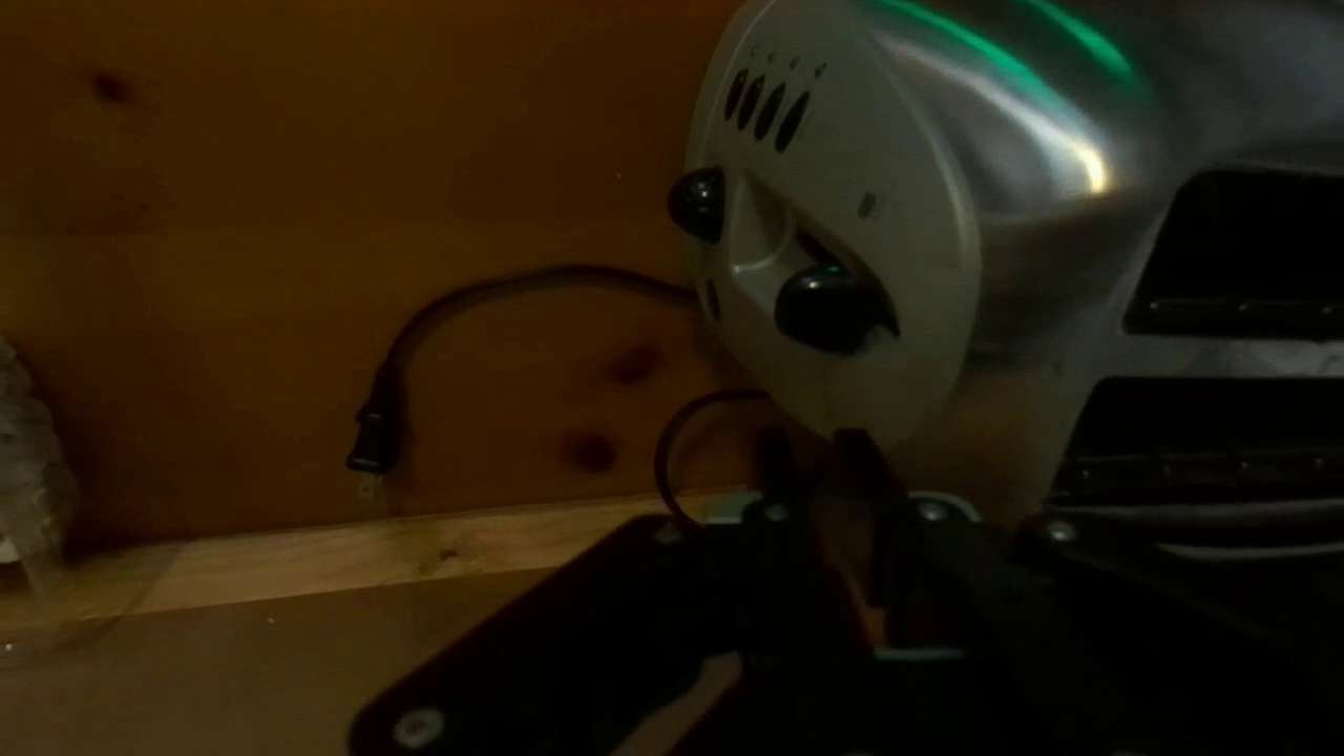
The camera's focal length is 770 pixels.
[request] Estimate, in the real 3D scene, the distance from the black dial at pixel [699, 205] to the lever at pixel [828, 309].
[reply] 8.5cm
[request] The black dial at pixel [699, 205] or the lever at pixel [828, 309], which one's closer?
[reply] The lever
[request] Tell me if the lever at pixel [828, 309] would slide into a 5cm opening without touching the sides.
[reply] Yep
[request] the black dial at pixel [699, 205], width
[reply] 1.9cm
